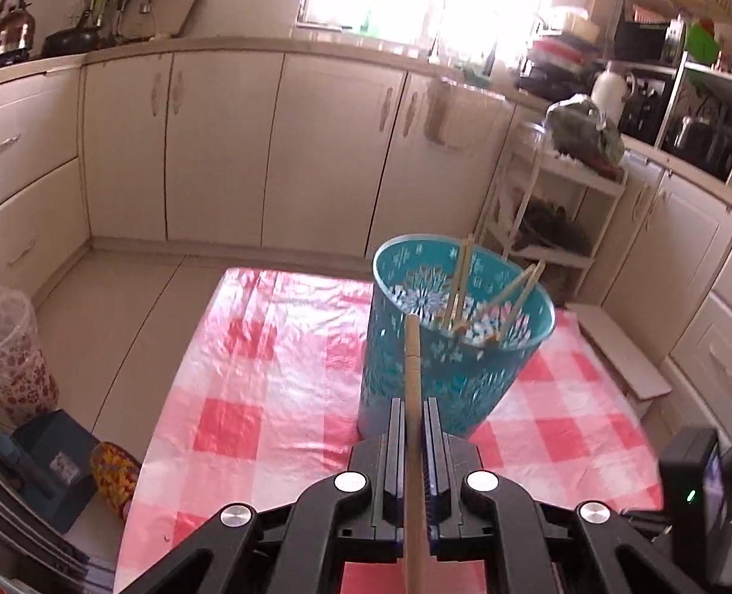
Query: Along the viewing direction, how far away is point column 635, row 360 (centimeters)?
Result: It's 76 cm away.
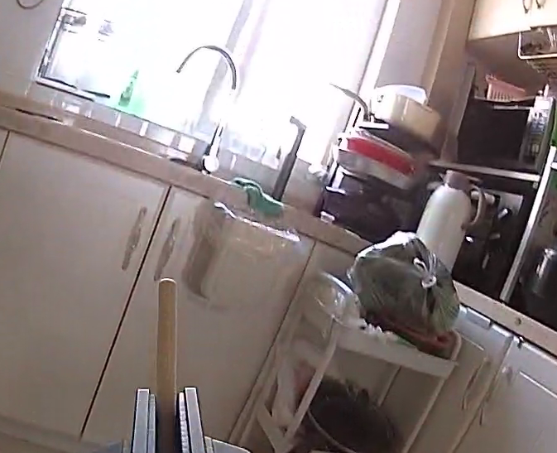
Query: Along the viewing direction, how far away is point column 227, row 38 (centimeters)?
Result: It's 169 cm away.
